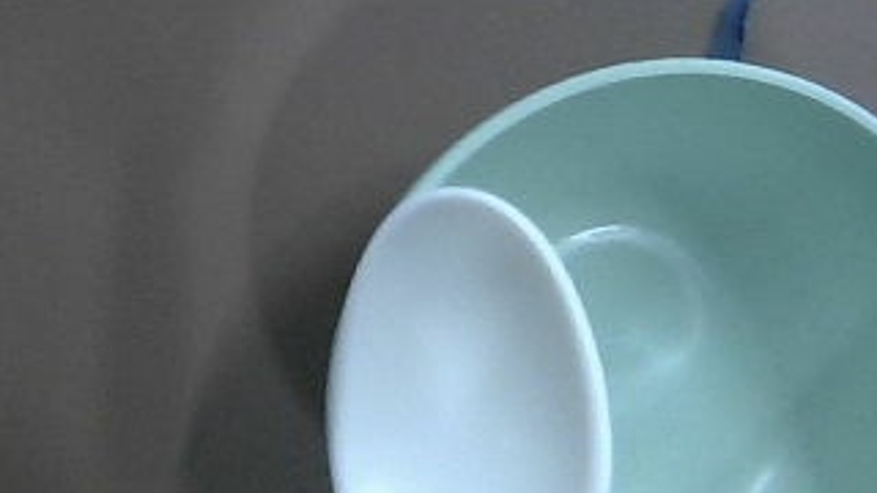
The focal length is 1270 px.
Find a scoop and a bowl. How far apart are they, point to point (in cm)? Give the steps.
Scoop: at (467, 417), depth ≈ 19.4 cm
Bowl: at (790, 288), depth ≈ 29.0 cm
Difference in the image plane ≈ 8.1 cm
Depth difference = 29.0 - 19.4 = 9.6 cm
Total distance = √(difference in the image plane² + depth difference²) = √(8.1² + 9.6²) = 12.6 cm
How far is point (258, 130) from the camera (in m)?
0.300
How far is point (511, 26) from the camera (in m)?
0.303
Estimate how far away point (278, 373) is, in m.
0.303
